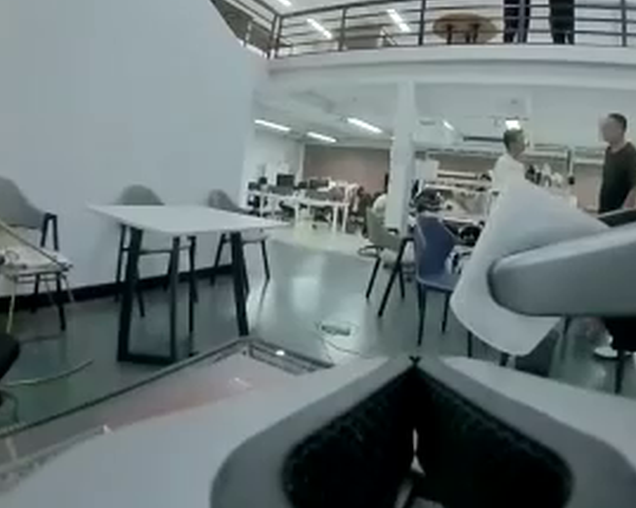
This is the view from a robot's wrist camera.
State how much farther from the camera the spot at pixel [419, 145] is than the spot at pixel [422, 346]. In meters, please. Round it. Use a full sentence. The depth of the spot at pixel [419, 145] exceeds that of the spot at pixel [422, 346] by 2.1 metres.
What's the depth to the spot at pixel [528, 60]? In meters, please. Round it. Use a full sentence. The spot at pixel [528, 60] is at a depth of 3.0 metres.
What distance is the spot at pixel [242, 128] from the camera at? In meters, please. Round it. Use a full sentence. From the viewpoint of this photo, the spot at pixel [242, 128] is 3.3 metres away.
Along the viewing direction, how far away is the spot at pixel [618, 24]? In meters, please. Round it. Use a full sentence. Looking through the camera, the spot at pixel [618, 24] is about 2.6 metres away.
